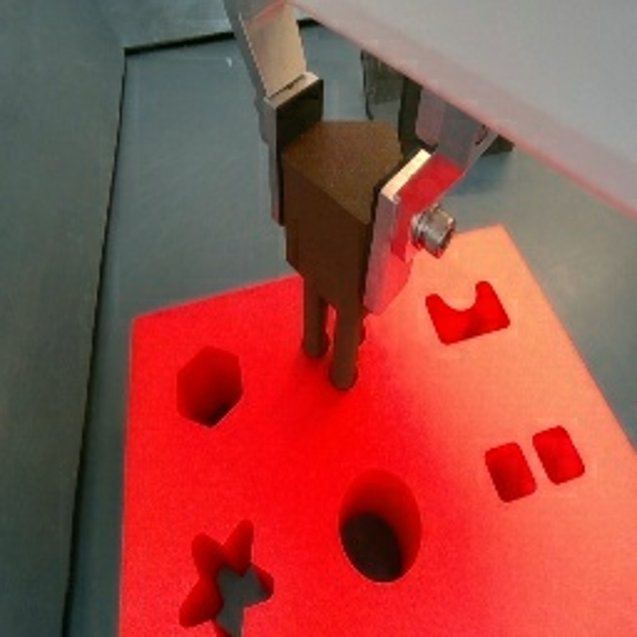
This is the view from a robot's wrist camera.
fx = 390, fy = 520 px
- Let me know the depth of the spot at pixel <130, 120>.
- 400 millimetres.
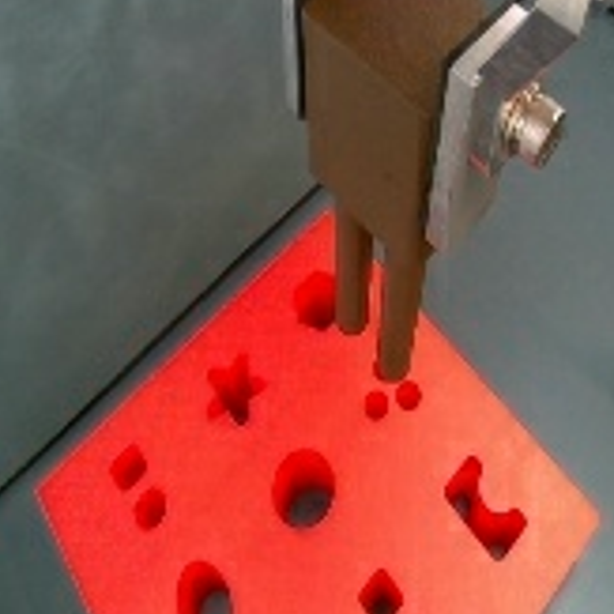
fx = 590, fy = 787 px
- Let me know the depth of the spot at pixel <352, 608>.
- 315 millimetres.
